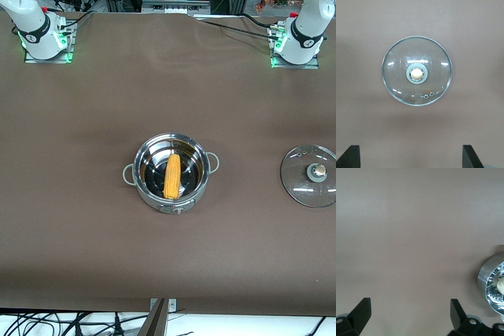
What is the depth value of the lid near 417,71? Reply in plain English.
About 0.579 metres from the camera.
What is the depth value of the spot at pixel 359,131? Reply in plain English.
About 0.640 metres from the camera.
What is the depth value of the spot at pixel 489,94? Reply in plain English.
About 0.610 metres from the camera.
